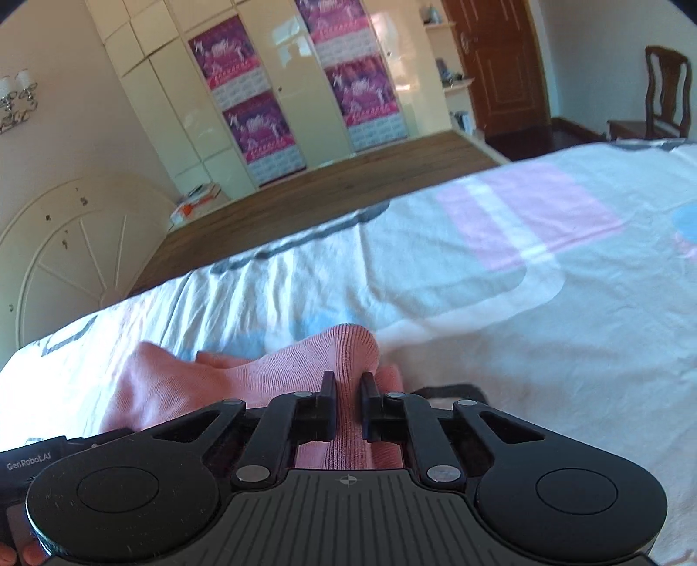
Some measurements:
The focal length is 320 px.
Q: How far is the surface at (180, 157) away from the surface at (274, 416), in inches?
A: The distance separating the surface at (180, 157) and the surface at (274, 416) is roughly 101 inches.
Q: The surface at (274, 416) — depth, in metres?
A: The z-distance from the camera to the surface at (274, 416) is 0.08 metres.
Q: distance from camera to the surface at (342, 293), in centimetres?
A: From where the picture was taken, the surface at (342, 293) is about 28 centimetres away.
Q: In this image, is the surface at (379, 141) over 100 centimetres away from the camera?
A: yes
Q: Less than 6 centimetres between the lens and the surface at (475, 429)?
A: no
